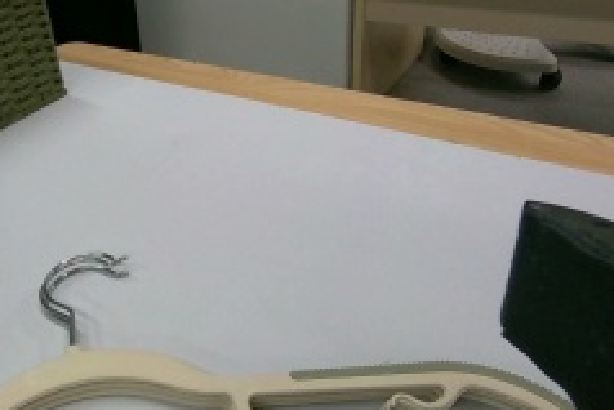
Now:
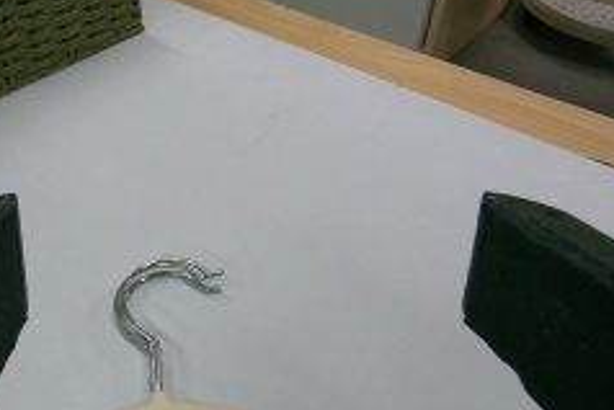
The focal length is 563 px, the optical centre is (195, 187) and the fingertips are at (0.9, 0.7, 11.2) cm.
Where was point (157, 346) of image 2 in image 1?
[73, 318]
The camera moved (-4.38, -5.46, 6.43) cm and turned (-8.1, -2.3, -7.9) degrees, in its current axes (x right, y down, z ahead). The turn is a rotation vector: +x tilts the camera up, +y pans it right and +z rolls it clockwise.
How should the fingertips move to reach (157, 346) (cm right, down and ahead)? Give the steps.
Match in image 1: (73, 318)
Lens distortion: small
With the camera's turn undone = (73, 318) rotated by (8.1, 2.3, 7.9) degrees = (88, 220)
Shift in y = 220 − 346 = -126 px
Pixels from centre = 220 − 187 = 33 px
Depth = (focal length × move down − pixels from centre × move ahead) ÷ shift = (563 × (-5.46) − 33 × 6.43) ÷ (-126) = (-3073.98 − 212.19) ÷ (-126) = -3286.17 ÷ (-126) = 26.1 cm
Right of the camera = (x − centre x) × depth ÷ focal length = (157 − 195) × 26.1 ÷ 563 = -1.8 cm
Down from the camera = (y − centre y) × depth ÷ focal length = (346 − 187) × 26.1 ÷ 563 = 7.4 cm
Offset = (right, down, depth) − fingertips = (-1.8, 7.4, 26.1) − (0.9, 0.7, 11.2) = (-2.7, 6.7, 14.9) cm
Between the fingers? no
